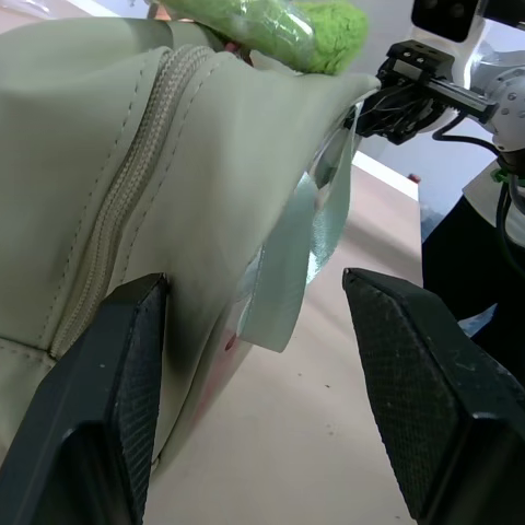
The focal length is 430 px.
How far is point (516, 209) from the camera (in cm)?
38.7
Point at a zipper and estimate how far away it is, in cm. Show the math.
Position in the image: (178, 66)
Edges: (53, 356), (191, 45)
Size in the image = √((191 − 53)² + (356 − 45)²) = 340 px
True size ≈ 8.3 cm
Depth = focal length × true size ÷ size in the image = 430 × 8.3 ÷ 340 = 10.5 cm
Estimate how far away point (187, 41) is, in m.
0.10
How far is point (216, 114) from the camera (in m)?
0.09
